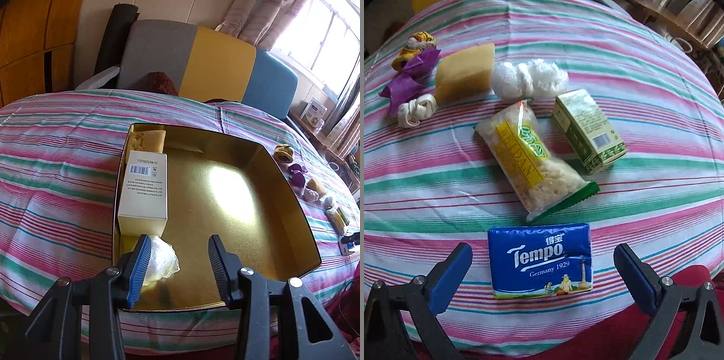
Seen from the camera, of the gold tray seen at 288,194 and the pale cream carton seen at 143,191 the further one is the gold tray.
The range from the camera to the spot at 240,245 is 8.8in.
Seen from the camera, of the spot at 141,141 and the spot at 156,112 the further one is the spot at 156,112.
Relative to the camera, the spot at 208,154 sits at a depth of 13.6in.
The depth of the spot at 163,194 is 7.2in.
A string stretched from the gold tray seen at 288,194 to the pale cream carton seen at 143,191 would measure 9.6in.
